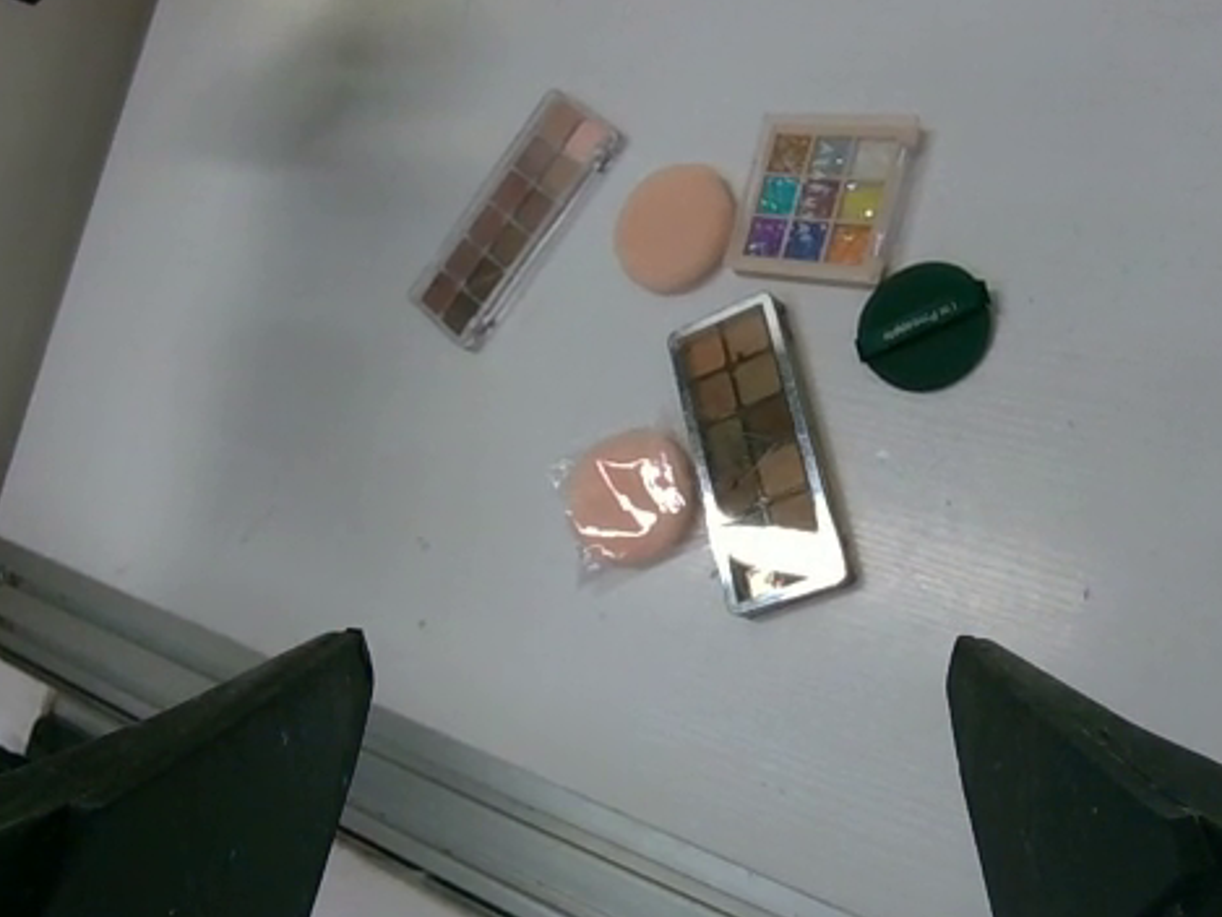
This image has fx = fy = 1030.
Quick one: depth of the dark green compact located at column 926, row 316? Round it. Don't use digits.
Answer:
thirty-nine centimetres
To grasp the dark green compact located at column 926, row 316, what opening width is needed? Round it. Don't use digits.
Answer:
five centimetres
open gripper how much for the brown palette located at column 777, row 543? Round it. Don't use digits.
Answer:
five centimetres
What's the biggest dimension of the brown palette located at column 777, row 543? Round it. Don't use digits.
Answer:
thirteen centimetres
Where along the depth axis is the multicolour palette located at column 829, row 178, counting from the camera? Round it. Don't use digits.
Answer:
forty-three centimetres
